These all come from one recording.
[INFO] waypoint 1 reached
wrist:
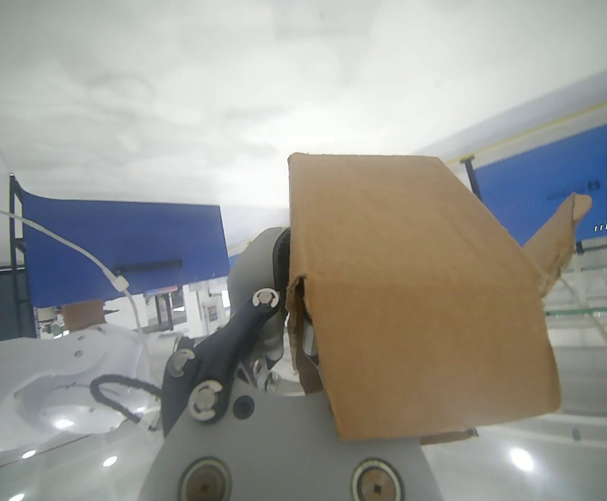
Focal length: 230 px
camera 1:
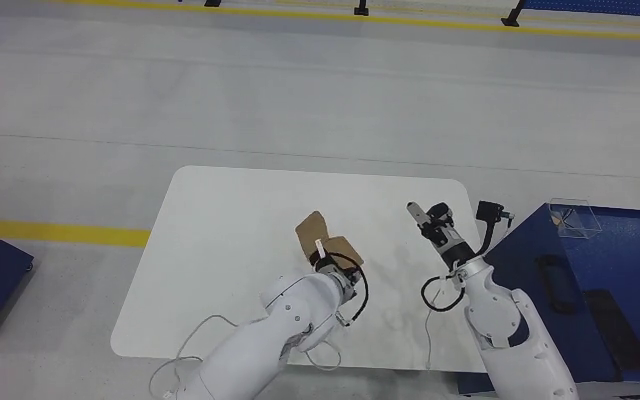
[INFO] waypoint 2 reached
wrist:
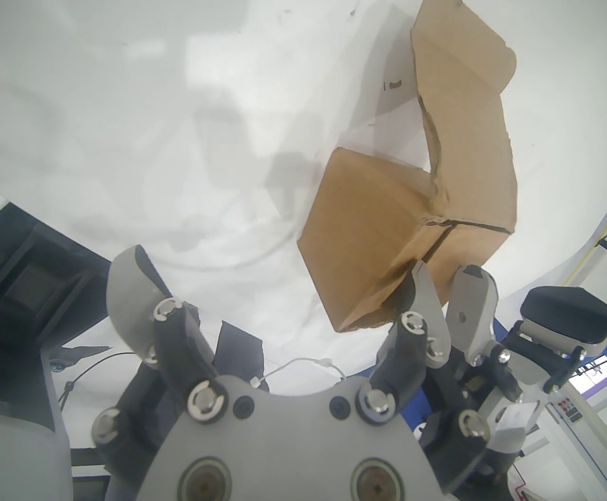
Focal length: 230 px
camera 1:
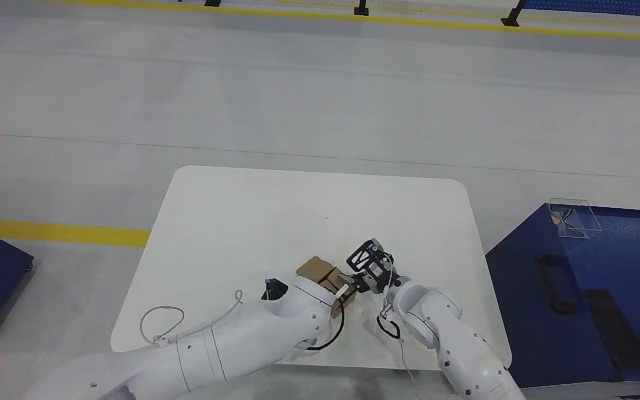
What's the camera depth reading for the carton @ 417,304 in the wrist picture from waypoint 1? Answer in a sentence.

The camera is separated from the carton @ 417,304 in the wrist picture from waypoint 1 by 6.5 cm.

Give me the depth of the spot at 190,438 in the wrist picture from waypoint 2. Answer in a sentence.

The spot at 190,438 in the wrist picture from waypoint 2 lies at roughly 5.2 cm from the camera.

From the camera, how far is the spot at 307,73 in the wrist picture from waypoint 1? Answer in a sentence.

Along the camera's viewing axis, the spot at 307,73 in the wrist picture from waypoint 1 is 22.2 cm out.

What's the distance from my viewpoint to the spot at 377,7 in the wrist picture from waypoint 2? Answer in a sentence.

Along the camera's viewing axis, the spot at 377,7 in the wrist picture from waypoint 2 is 9.8 cm out.

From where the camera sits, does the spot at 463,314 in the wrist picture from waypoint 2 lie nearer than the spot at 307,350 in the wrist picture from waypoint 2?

yep

